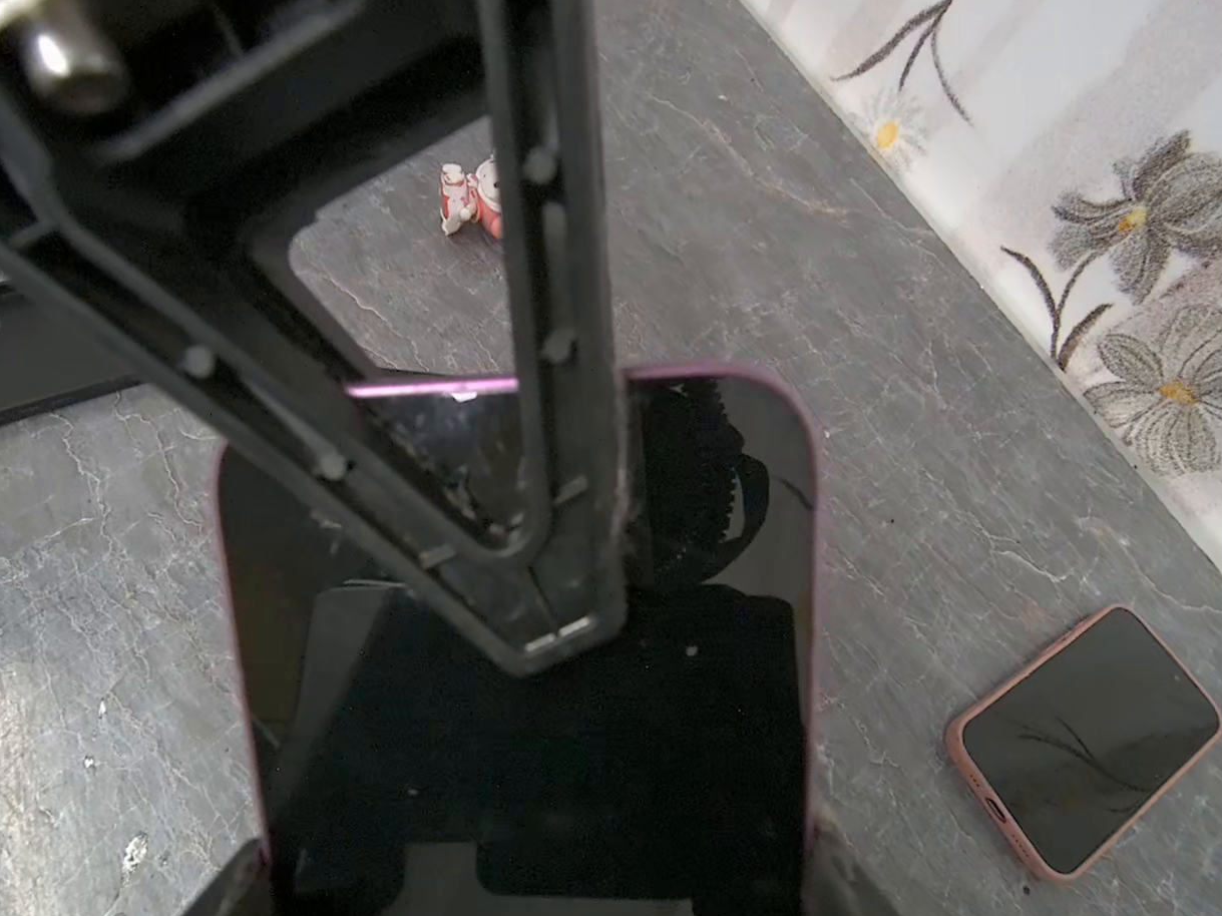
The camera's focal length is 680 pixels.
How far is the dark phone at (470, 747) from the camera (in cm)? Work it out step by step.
Actual span ≈ 7.4 cm
Edges: (254, 747), (807, 747)
Span in the image = 807 - 254 = 553 px
Distance = focal length × actual span / span in the image = 680 × 7.4 / 553 = 9.1 cm
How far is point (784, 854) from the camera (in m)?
0.092
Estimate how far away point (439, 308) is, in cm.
40.4
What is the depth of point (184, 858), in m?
0.261
